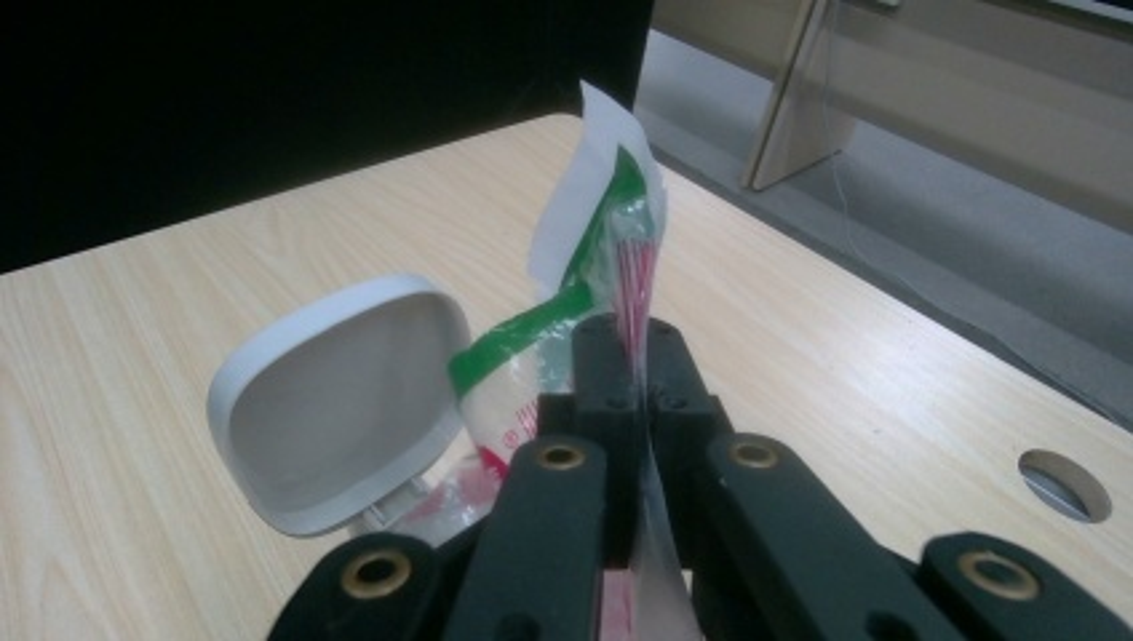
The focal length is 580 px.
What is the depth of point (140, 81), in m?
0.68
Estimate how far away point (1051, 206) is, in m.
1.98
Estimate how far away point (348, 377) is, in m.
0.16
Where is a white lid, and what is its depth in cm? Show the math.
Pixel: (332, 399)
Edges: (230, 471), (466, 324)
Apparent size = √((466 - 230)² + (471 - 324)²) = 278 px
True size ≈ 7.4 cm
Distance from the camera = focal length × true size / apparent size = 580 × 7.4 / 278 = 15.4 cm
